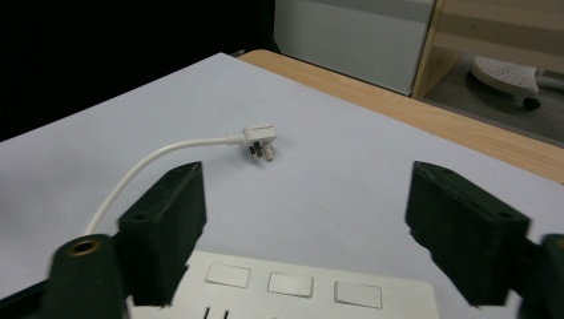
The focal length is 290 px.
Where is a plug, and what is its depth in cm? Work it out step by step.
Position in the image: (260, 134)
Edge pixels: (258, 125), (258, 158)
Apparent span = 158 − 125 = 33 px
Actual span ≈ 3.5 cm
Depth = focal length × actual span / apparent span = 290 × 3.5 / 33 = 30.8 cm
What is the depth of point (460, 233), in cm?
7.5
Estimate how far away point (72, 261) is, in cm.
6.1
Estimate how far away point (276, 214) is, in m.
0.266
